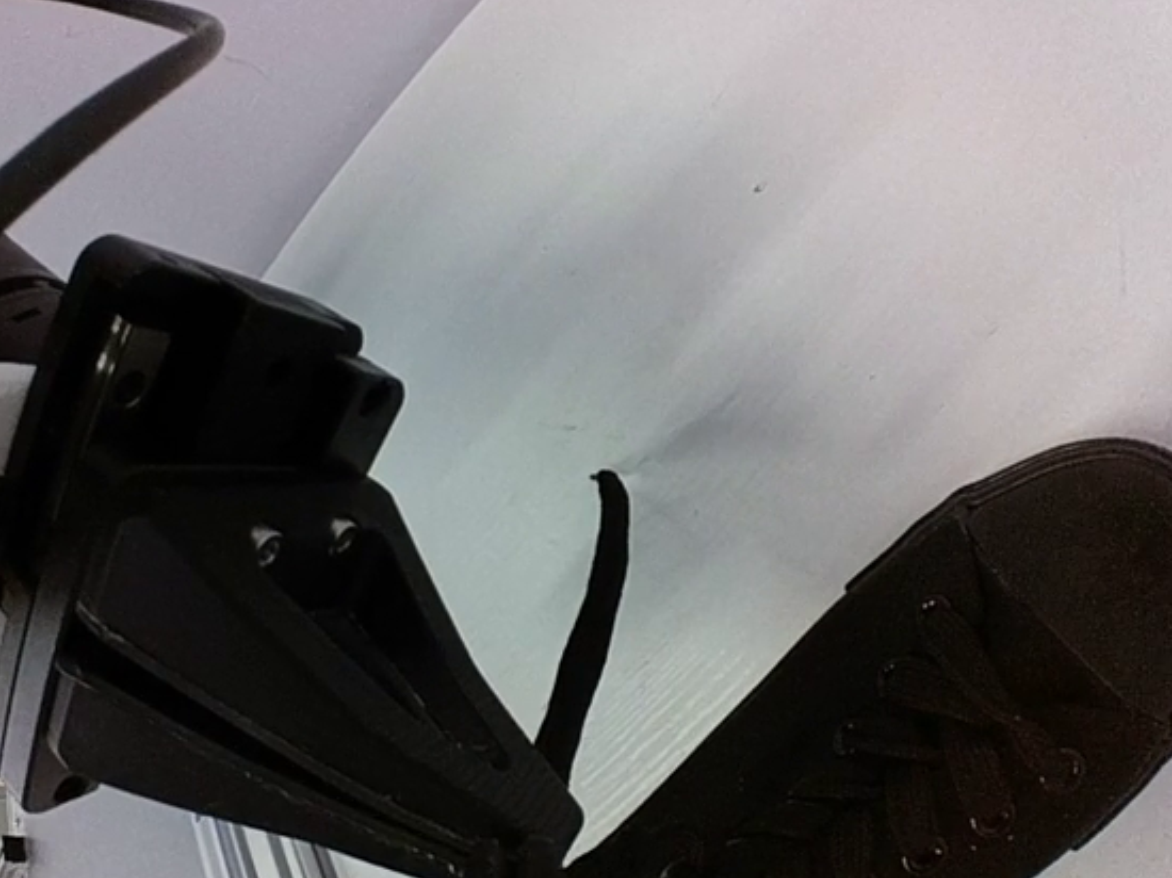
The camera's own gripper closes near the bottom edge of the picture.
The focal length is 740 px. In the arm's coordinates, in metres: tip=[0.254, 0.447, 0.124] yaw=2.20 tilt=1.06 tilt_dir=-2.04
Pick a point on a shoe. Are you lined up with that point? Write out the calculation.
Shoe: pixel (1004, 678)
Spot straight below the gripper: (743, 828)
Offset right in the image ≈ 0.061 m
Offset up in the image ≈ 0.024 m
Image right, in the arm's axes = (cos(yaw), sin(yaw)) = (cos(2.20), sin(2.20)) = (-0.589, 0.808)
Image up, in the arm's axes = (-sin(yaw), cos(yaw)) = (-0.808, -0.589)
Move = offset right × image right + offset up × image up = 0.061 × (-0.589, 0.808) + 0.024 × (-0.808, -0.589) = (-0.055, 0.035) m
Target = tip + move = (0.254, 0.447) + (-0.055, 0.035) = (0.199, 0.482) m
Distance to move = √((-0.055)² + 0.035²) = 0.065 m
Lined up (within 0.02 m)? 0.065 ≥ 0.02, so no
